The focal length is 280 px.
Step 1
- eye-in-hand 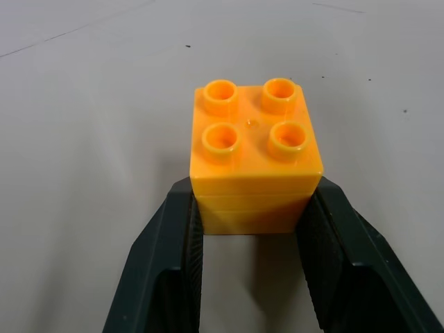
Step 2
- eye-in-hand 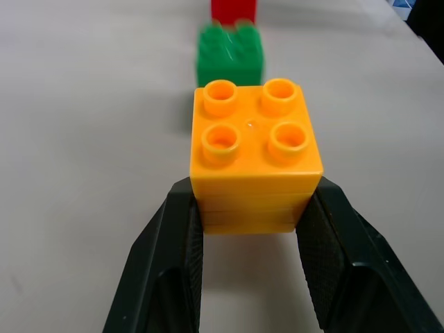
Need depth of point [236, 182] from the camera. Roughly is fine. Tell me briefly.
About 7 cm.
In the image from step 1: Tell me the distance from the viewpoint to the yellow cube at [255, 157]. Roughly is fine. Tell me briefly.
Roughly 7 cm from the viewpoint.
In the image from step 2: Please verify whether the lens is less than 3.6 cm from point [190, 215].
no
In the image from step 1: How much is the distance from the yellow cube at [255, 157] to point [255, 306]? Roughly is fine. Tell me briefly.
4 cm or so.
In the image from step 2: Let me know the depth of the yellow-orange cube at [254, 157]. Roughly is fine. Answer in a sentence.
The camera is 7 cm from the yellow-orange cube at [254, 157].
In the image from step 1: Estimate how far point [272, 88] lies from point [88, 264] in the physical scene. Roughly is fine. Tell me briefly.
Approximately 8 cm.
